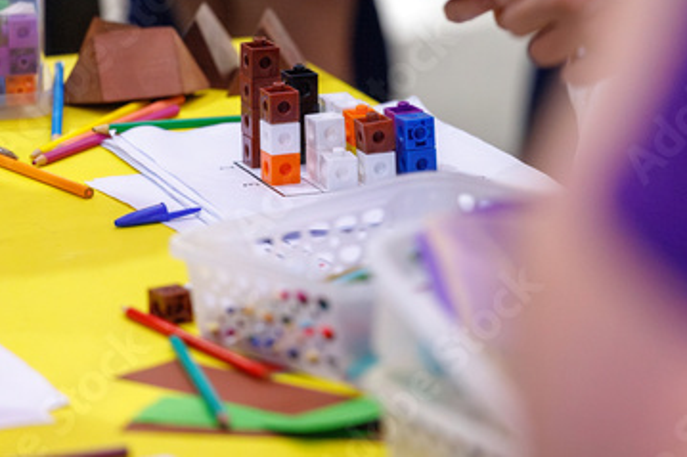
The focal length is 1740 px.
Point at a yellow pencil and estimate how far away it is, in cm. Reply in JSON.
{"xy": [29, 171], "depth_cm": 122.0}
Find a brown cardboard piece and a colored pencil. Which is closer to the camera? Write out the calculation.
Brown cardboard piece: pixel (131, 65), depth ≈ 138.2 cm
Colored pencil: pixel (199, 343), depth ≈ 97.4 cm
Depths: 97.4 < 138.2
Closer: colored pencil
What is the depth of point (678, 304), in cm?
71.9
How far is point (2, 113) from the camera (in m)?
1.346
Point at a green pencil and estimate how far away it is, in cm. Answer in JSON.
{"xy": [169, 123], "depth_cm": 131.3}
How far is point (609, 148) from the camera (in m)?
0.727
